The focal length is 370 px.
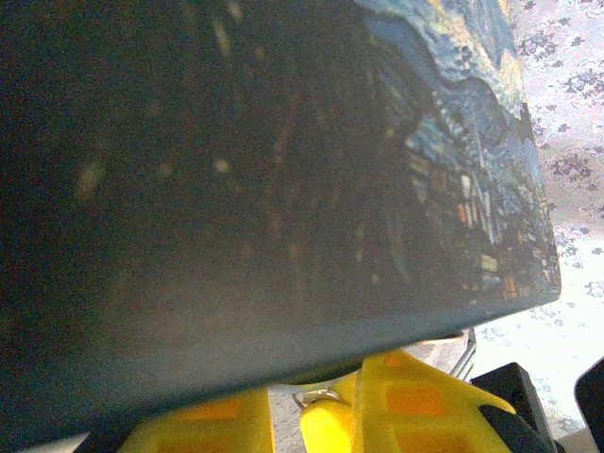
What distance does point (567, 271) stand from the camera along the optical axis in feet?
1.74

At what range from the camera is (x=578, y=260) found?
52.1 cm

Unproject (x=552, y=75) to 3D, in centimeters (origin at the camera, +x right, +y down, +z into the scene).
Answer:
(35.9, -21.5, 52.0)

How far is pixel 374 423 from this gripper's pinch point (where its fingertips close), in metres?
0.04

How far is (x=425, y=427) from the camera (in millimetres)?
58

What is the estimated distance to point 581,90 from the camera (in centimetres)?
50.1

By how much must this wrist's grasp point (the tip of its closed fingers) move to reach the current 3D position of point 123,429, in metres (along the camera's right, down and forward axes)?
(-0.029, -0.004, -0.037)

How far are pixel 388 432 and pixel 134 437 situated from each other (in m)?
0.04

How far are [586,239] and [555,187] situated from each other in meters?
0.08

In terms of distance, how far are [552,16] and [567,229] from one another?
301 millimetres

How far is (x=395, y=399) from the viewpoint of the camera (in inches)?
2.76

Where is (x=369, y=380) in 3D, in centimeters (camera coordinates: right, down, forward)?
(1.3, 3.0, 7.1)

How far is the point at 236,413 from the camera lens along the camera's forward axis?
0.06m

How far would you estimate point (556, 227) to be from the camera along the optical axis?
0.53 m

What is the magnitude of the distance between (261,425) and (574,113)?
24.50 inches

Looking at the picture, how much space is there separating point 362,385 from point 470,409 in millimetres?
19

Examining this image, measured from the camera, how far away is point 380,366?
0.08m

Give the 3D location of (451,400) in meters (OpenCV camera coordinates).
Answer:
(0.026, 0.030, 0.064)

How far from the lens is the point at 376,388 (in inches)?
2.72

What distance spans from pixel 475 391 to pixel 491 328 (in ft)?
2.04
